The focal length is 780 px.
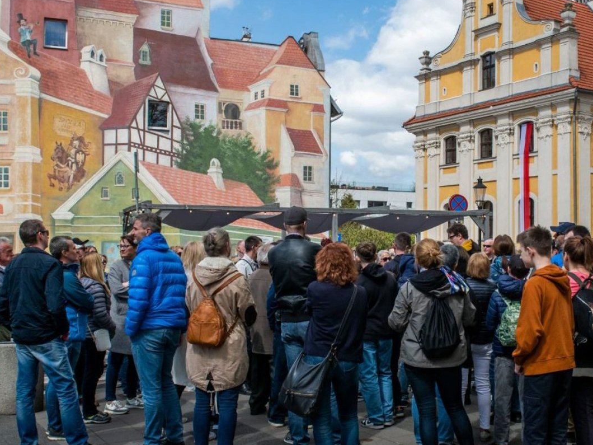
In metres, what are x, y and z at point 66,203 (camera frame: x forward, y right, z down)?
(35.67, -10.31, -0.86)

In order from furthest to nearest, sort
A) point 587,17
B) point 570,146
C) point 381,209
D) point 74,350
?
1. point 587,17
2. point 570,146
3. point 381,209
4. point 74,350

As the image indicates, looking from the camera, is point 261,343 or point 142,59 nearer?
point 261,343

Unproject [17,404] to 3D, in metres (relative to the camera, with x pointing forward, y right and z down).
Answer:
(6.64, -2.31, 1.51)

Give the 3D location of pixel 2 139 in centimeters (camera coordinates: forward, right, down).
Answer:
(3493, -1288, -364)

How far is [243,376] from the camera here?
6.11 m

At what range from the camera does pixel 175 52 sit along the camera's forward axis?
3869 cm

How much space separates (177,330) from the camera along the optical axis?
6.64 m

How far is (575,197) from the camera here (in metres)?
34.2

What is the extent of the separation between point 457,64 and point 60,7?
1944 cm

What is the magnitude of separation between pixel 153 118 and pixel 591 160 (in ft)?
67.4

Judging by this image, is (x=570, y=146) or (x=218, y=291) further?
(x=570, y=146)

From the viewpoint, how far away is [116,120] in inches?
1448

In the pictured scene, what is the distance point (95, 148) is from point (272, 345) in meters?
29.9

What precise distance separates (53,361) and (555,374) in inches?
158

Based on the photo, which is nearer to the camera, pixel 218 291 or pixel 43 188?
pixel 218 291

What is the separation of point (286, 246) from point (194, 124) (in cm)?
3273

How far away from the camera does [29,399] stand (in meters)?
6.65

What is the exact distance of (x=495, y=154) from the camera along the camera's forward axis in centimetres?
3776

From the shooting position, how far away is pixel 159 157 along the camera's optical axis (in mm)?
37377

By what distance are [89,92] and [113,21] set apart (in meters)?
3.79

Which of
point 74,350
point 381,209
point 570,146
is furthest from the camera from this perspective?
point 570,146

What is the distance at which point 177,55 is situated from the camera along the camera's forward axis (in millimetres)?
38686
